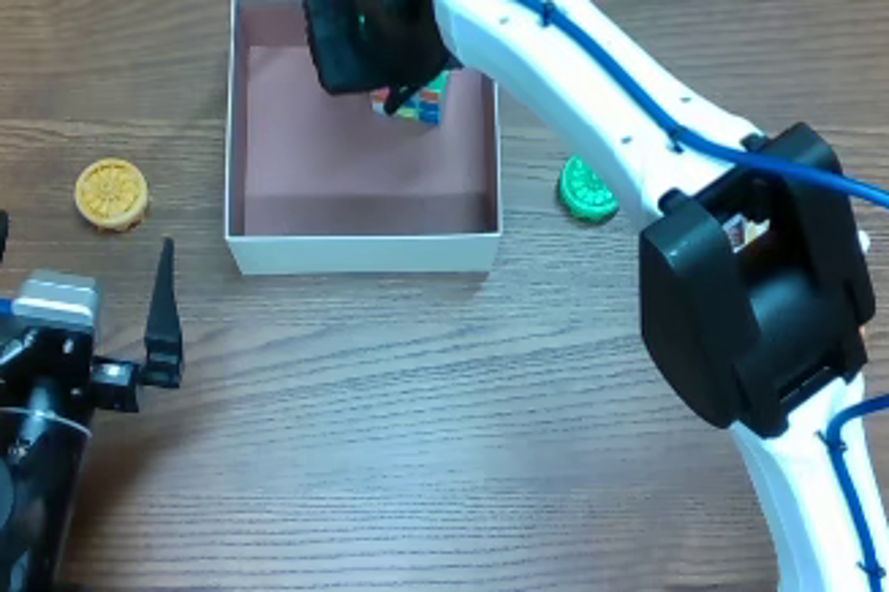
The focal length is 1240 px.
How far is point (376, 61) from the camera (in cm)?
79.1
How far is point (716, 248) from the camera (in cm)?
51.4
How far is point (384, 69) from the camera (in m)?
0.802
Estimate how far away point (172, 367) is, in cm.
71.7
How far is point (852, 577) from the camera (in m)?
0.649
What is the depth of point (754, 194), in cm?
56.0
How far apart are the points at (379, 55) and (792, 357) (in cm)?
33.6
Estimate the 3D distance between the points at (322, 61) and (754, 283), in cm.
34.1
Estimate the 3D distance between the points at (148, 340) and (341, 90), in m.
0.206
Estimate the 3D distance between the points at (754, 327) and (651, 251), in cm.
6.2
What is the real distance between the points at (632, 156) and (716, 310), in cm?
7.7
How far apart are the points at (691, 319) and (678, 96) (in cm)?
10.2
